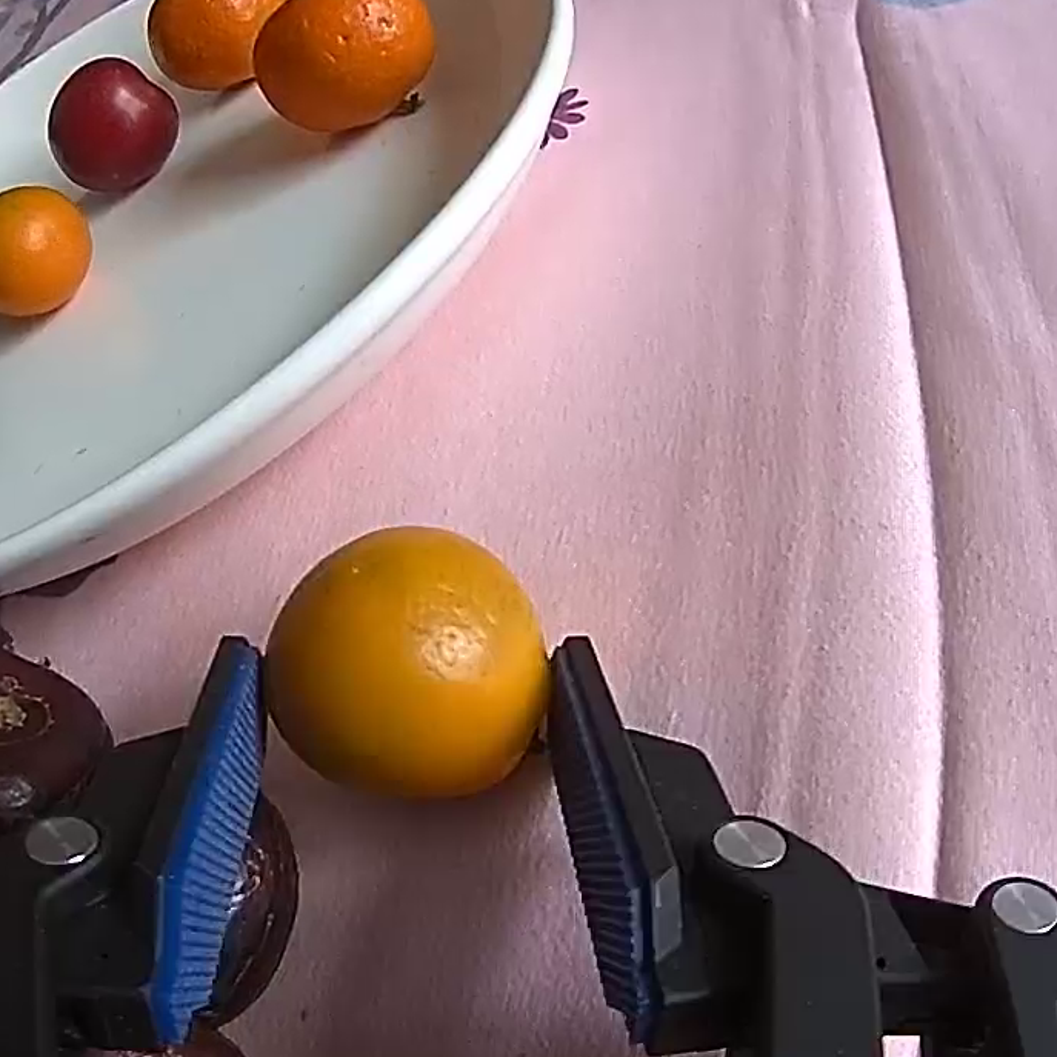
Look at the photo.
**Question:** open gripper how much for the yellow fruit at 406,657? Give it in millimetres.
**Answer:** Approx. 35 millimetres.

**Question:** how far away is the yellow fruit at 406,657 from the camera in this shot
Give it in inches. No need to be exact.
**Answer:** Approx. 4 inches.

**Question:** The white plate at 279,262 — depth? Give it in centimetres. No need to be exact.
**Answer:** Approx. 22 centimetres.

